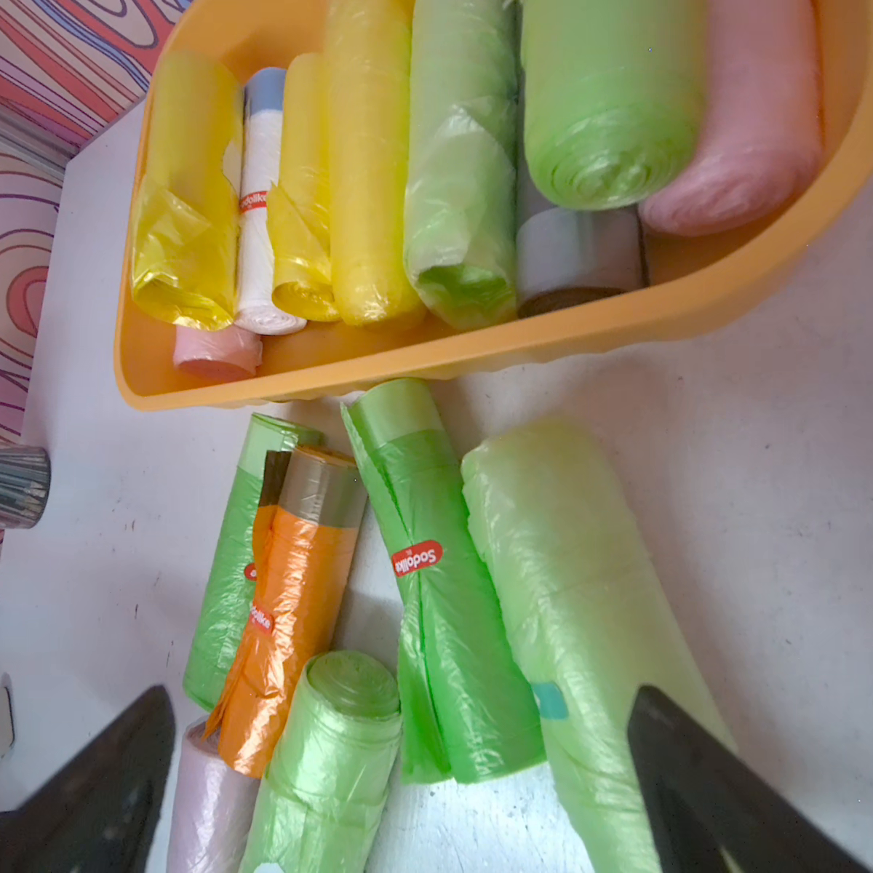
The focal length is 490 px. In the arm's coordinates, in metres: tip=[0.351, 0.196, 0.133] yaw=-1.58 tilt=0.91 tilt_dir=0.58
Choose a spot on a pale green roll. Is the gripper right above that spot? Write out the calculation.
Pale green roll: pixel (610, 56)
Where the gripper would land: (540, 660)
Gap right in the picture ≈ 0.046 m
Gap up in the picture ≈ 0.143 m
Picture right, in the arm's axes = (cos(yaw), sin(yaw)) = (cos(-1.58), sin(-1.58)) = (-0.009, -1.000)
Picture up, in the arm's axes = (-sin(yaw), cos(yaw)) = (1.000, -0.009)
Move = gap right · picture right + gap up · picture up = 0.046 · (-0.009, -1.000) + 0.143 · (1.000, -0.009) = (0.143, -0.047) m
New position = tip + move = (0.351, 0.196) + (0.143, -0.047) = (0.494, 0.149) m
Distance to move = √(0.143² + (-0.047)²) = 0.151 m
Lined up (within 0.02 m)? 0.151 ≥ 0.02, so no
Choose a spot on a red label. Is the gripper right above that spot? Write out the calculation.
Red label: pixel (420, 556)
Where the gripper would land: (540, 660)
Gap right in the picture ≈ -0.048 m
Gap up in the picture ≈ 0.031 m
Picture right, in the arm's axes = (cos(yaw), sin(yaw)) = (cos(-1.58), sin(-1.58)) = (-0.009, -1.000)
Picture up, in the arm's axes = (-sin(yaw), cos(yaw)) = (1.000, -0.009)
Move = gap right · picture right + gap up · picture up = -0.048 · (-0.009, -1.000) + 0.031 · (1.000, -0.009) = (0.031, 0.048) m
New position = tip + move = (0.351, 0.196) + (0.031, 0.048) = (0.382, 0.244) m
Distance to move = √(0.031² + 0.048²) = 0.057 m
Lined up (within 0.02 m)? 0.057 ≥ 0.02, so no
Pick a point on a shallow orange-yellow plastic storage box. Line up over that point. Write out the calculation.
Shallow orange-yellow plastic storage box: pixel (716, 274)
Where the gripper would land: (540, 660)
Gap right in the picture ≈ 0.061 m
Gap up in the picture ≈ 0.090 m
Picture right, in the arm's axes = (cos(yaw), sin(yaw)) = (cos(-1.58), sin(-1.58)) = (-0.009, -1.000)
Picture up, in the arm's axes = (-sin(yaw), cos(yaw)) = (1.000, -0.009)
Move = gap right · picture right + gap up · picture up = 0.061 · (-0.009, -1.000) + 0.090 · (1.000, -0.009) = (0.089, -0.062) m
New position = tip + move = (0.351, 0.196) + (0.089, -0.062) = (0.440, 0.134) m
Distance to move = √(0.089² + (-0.062)²) = 0.108 m
Lined up to begin with (within 0.02 m)? 0.108 ≥ 0.02, so no
